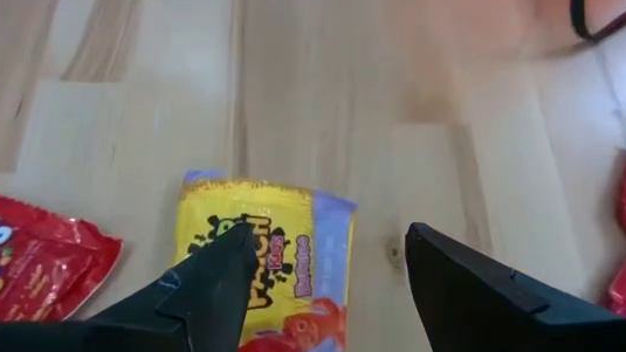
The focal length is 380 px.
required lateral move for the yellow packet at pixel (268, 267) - left
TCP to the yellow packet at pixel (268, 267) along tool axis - 3.7 centimetres
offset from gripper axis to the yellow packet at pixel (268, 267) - left by 2.4 centimetres, down by 3.3 centimetres
